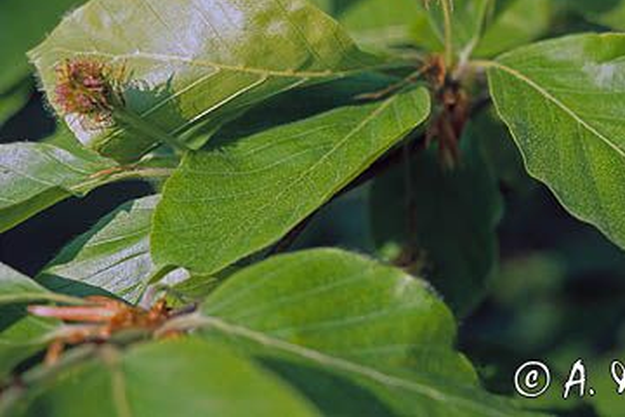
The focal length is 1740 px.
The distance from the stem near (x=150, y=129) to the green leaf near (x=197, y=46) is 1.7 cm.
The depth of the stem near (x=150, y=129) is 30.5 cm.
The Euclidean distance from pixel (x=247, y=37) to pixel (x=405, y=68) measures 4.3 cm.
